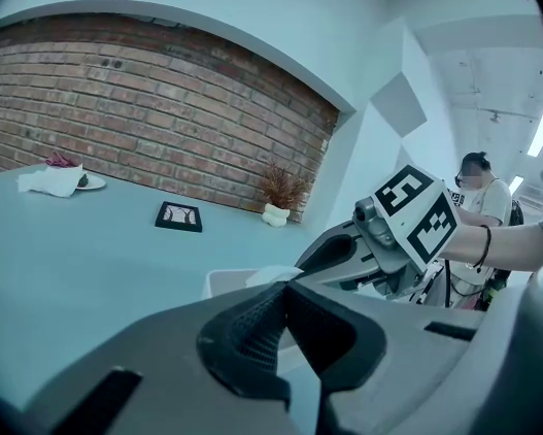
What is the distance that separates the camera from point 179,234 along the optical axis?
1.098 ft

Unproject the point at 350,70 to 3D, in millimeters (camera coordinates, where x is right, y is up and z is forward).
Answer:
(382, 722, 520)

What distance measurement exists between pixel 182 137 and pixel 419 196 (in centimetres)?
70.6

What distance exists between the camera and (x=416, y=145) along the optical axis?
0.90m

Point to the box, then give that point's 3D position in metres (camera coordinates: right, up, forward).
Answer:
(229, 281), at (-0.055, -0.083, 0.192)

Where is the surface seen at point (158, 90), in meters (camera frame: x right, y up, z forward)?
(-0.448, 0.477, 0.417)

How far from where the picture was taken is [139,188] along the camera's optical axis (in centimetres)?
48.8

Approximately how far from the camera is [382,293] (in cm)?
16.2

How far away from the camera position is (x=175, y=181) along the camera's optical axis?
577 millimetres

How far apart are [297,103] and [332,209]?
0.55 metres

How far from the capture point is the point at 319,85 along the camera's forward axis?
21.09 inches

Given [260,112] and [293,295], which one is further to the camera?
[260,112]

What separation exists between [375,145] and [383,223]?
2.521 feet

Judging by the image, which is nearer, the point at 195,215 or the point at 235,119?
the point at 195,215

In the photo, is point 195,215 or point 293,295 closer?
point 293,295

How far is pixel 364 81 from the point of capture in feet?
1.84

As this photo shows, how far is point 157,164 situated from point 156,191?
0.350 ft

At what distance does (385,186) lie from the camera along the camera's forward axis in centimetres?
14.2
